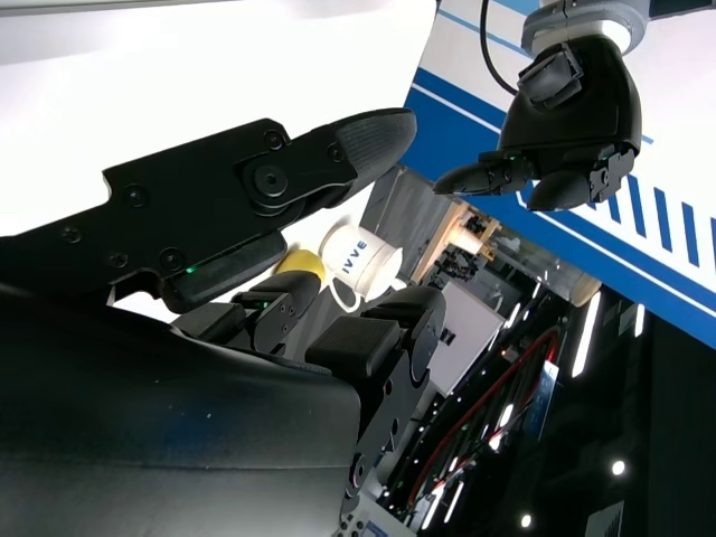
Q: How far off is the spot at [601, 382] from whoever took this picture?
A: roughly 3.56 m
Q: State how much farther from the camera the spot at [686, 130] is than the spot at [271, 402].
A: roughly 0.89 m
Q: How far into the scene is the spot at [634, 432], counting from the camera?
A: roughly 2.95 m
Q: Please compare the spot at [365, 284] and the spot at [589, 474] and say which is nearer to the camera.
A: the spot at [365, 284]
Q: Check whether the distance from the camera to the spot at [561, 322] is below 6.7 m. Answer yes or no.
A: yes
